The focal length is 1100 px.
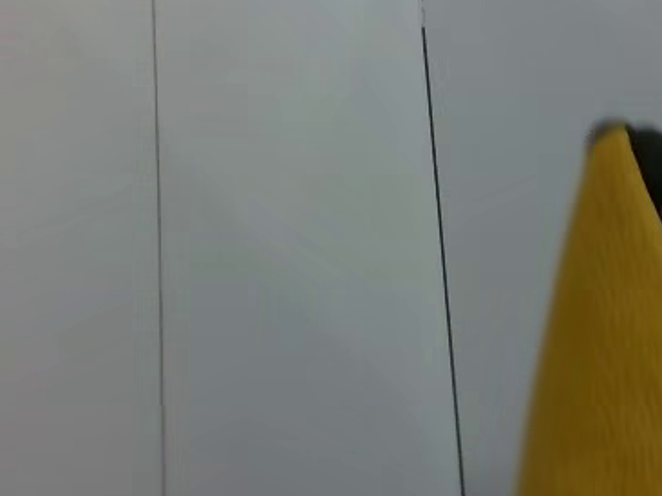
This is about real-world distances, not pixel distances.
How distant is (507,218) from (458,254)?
0.163 feet

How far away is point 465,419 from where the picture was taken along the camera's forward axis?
87.6 cm

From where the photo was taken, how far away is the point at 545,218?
0.88 metres

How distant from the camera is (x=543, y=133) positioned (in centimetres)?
89.6

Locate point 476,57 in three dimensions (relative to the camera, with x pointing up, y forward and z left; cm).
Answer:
(16.2, 93.5, -12.3)

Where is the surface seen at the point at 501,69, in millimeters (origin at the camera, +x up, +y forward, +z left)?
(149, 922, -143)

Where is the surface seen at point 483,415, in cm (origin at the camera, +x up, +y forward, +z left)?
(-13.3, 87.2, -12.1)

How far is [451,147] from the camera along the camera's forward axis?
0.93m

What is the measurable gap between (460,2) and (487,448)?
37.9 centimetres

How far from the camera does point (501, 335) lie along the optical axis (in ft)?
2.88

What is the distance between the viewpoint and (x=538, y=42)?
91.2 centimetres

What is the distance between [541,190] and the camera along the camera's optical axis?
2.914ft

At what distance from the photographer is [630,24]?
0.88 metres

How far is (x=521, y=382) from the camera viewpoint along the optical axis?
867 millimetres
